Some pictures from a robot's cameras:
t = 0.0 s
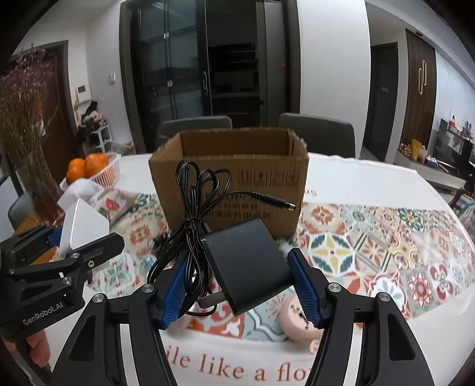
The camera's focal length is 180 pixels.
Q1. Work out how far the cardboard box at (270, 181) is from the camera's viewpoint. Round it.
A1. The depth is 24 centimeters.

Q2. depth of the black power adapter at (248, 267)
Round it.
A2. Estimated at 10 centimeters.

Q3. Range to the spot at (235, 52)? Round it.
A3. Looks like 241 centimeters.

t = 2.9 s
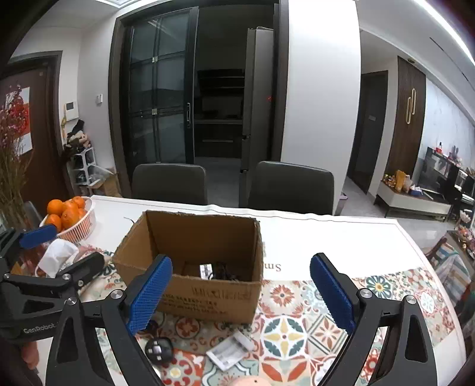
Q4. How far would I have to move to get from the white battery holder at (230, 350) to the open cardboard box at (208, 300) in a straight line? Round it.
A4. It comes to 11 centimeters.

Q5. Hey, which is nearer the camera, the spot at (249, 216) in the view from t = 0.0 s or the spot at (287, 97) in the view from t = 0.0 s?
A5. The spot at (249, 216) in the view from t = 0.0 s sits closer.

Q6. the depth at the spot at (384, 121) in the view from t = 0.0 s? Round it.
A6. Depth: 205 centimeters.

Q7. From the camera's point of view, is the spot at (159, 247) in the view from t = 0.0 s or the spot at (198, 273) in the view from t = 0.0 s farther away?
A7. The spot at (159, 247) in the view from t = 0.0 s is further.

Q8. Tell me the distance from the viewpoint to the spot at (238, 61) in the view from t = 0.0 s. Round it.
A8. Around 254 centimeters.

